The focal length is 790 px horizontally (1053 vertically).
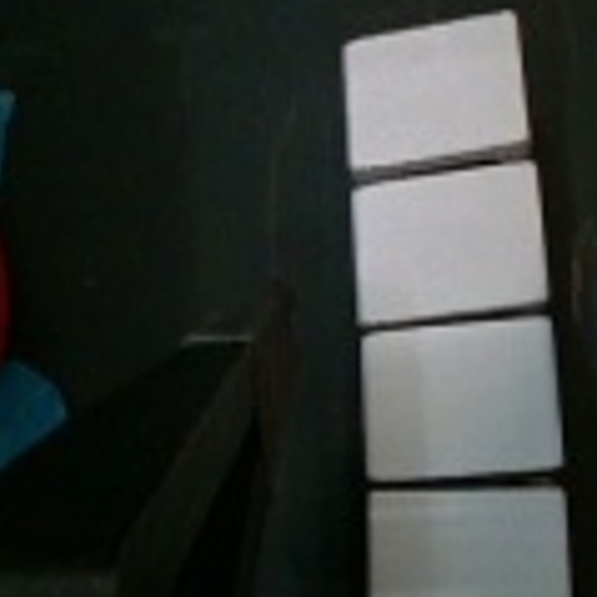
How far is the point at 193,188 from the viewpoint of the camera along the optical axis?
0.216 meters

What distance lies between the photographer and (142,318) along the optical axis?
215 mm

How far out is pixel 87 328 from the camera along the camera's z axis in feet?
0.718

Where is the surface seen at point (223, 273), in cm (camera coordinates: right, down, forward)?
(-1.9, -0.5, 21.1)

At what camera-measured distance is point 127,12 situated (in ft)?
0.744

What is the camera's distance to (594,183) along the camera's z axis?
0.617 feet

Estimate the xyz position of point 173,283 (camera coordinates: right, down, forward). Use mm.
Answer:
(-32, -3, 214)

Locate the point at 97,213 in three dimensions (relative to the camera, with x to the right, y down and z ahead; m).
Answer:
(-0.053, -0.018, 0.222)

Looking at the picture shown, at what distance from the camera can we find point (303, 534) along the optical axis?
0.651ft

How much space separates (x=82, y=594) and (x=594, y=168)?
15.2 cm

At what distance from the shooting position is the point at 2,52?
236 mm

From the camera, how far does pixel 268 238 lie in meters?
0.209

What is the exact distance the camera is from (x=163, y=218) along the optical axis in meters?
0.217
